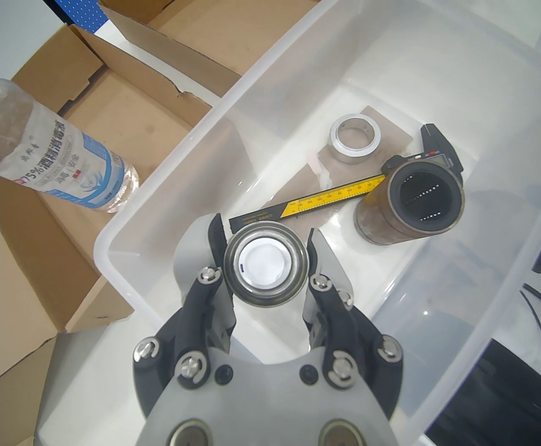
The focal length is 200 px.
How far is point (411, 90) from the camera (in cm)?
20.8
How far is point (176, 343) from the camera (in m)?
0.070
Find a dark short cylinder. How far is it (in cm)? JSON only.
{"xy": [419, 200], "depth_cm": 15.2}
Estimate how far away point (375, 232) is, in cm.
16.4
